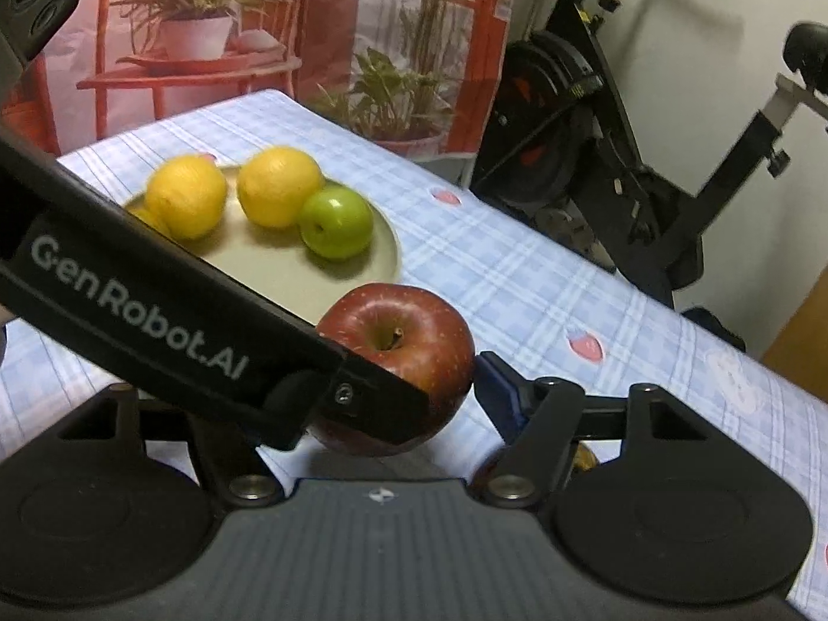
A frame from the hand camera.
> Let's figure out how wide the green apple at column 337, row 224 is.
About 4.6 centimetres.
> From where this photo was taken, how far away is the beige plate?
About 26.1 centimetres.
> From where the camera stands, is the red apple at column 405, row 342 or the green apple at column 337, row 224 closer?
The red apple.
